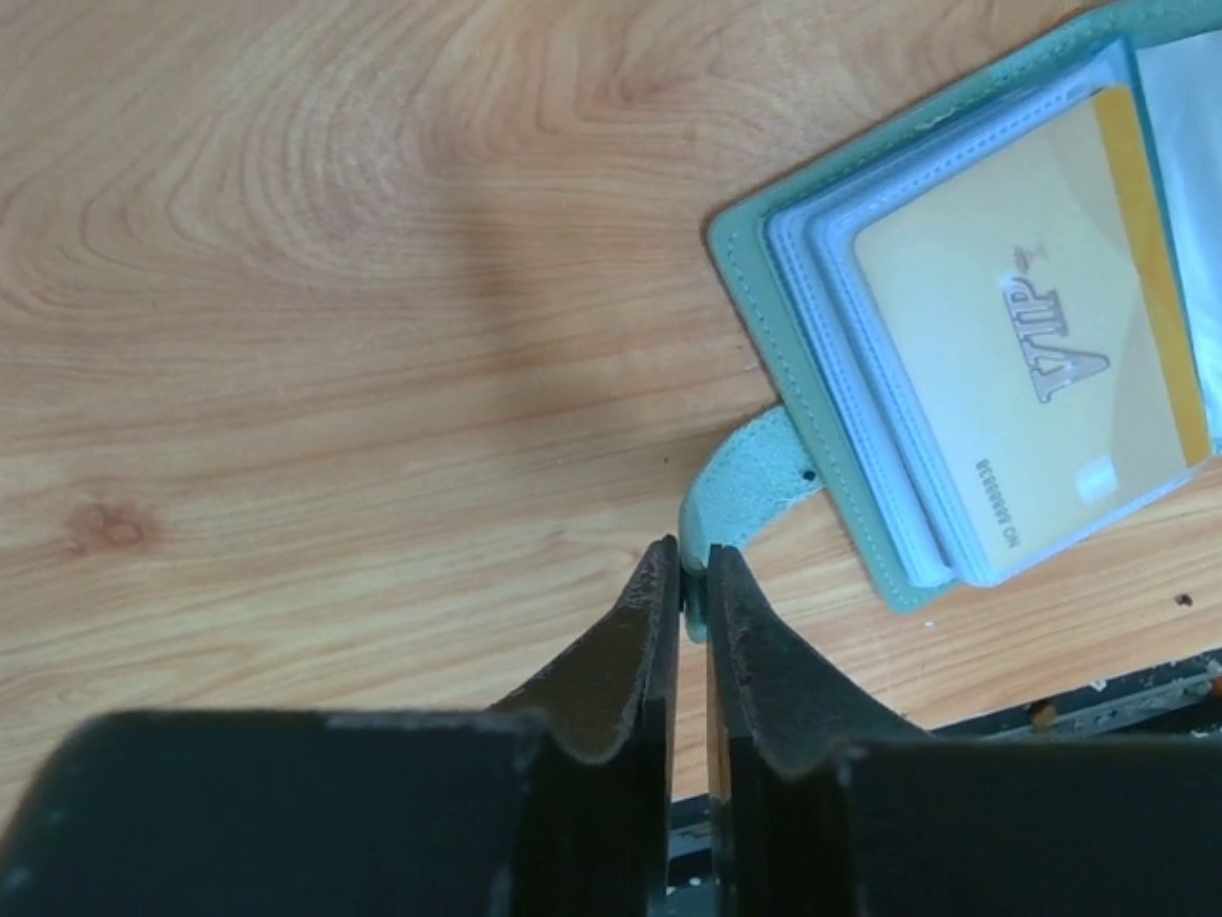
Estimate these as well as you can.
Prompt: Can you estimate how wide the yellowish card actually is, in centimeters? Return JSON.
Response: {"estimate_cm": 5.5}

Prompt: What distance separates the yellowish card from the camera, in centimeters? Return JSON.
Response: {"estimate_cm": 15.2}

